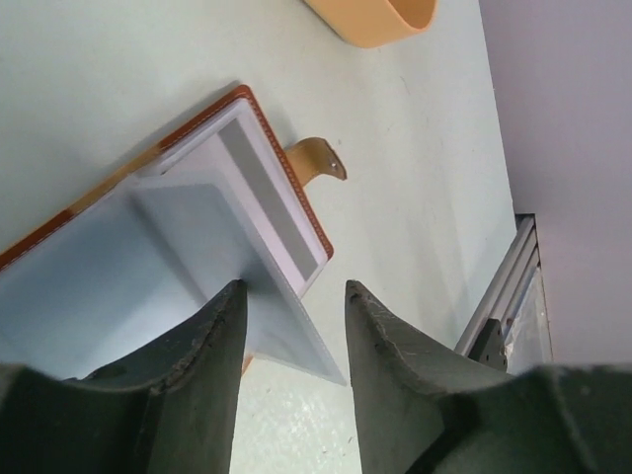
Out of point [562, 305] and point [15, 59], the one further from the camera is point [562, 305].
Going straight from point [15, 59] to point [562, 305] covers 71.2 centimetres.
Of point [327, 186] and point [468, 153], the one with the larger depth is point [468, 153].
